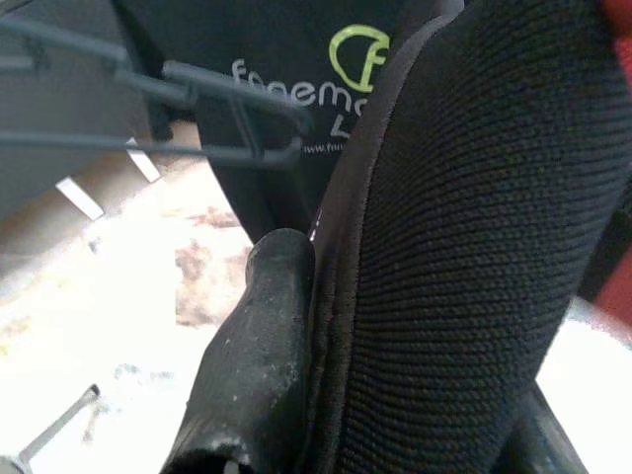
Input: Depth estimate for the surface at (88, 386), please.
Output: 32.0 in.
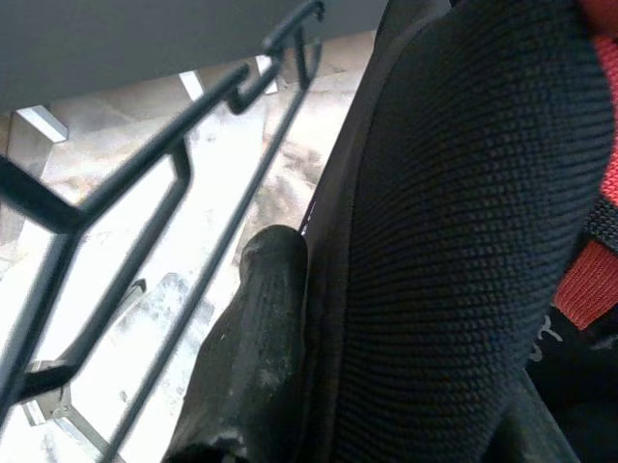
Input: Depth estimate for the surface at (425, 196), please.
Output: 2.3 in.
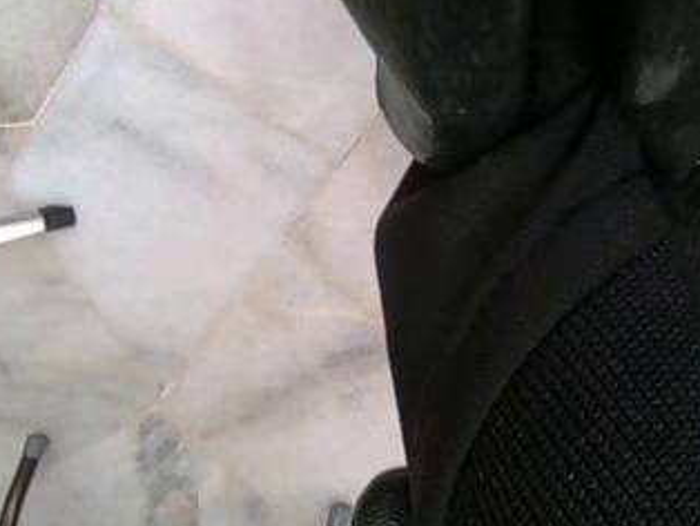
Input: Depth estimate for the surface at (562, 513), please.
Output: 2.8 in.
